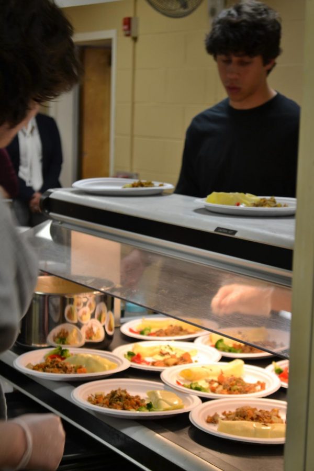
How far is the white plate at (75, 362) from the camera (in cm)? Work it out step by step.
Endpoints: (13, 363), (129, 363)
Real size ≈ 26.1 cm
Size in the image = 129 - 13 = 116 px
Focal length ≈ 1370 px
Depth = focal length * real size / size in the image = 1370 * 26.1 / 116 = 308.2 cm
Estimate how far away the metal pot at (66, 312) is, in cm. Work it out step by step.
Endpoints: (21, 325), (115, 325)
Real size ≈ 21.8 cm
Size in the image = 115 - 21 = 94 px
Depth = focal length * real size / size in the image = 1370 * 21.8 / 94 = 317.7 cm
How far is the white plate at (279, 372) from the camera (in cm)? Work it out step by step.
Endpoints: (286, 360), (286, 388)
Real size ≈ 6.5 cm
Size in the image = 388 - 360 = 28 px
Depth = focal length * real size / size in the image = 1370 * 6.5 / 28 = 318.0 cm
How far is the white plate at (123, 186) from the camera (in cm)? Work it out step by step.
Endpoints: (72, 186), (173, 186)
Real size ≈ 22.8 cm
Size in the image = 173 - 72 = 101 px
Depth = focal length * real size / size in the image = 1370 * 22.8 / 101 = 309.3 cm
